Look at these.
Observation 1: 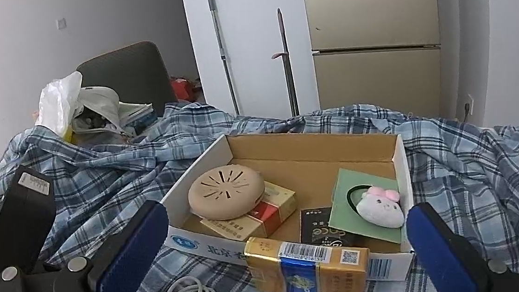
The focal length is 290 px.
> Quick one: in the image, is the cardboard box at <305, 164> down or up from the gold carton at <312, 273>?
up
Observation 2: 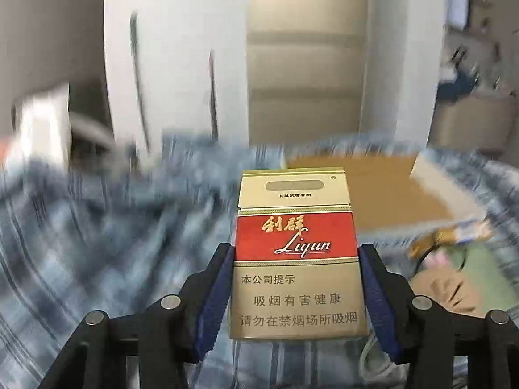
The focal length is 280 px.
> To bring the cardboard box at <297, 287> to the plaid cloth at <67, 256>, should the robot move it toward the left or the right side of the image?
left
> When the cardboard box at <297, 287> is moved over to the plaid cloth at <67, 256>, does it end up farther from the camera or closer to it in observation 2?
farther
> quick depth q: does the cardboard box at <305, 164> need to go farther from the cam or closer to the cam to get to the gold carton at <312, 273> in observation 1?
closer
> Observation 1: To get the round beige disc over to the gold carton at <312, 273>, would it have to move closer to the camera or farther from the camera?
closer
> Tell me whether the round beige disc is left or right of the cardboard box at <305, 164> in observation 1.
left
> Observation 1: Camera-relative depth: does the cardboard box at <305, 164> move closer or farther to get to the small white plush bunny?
closer
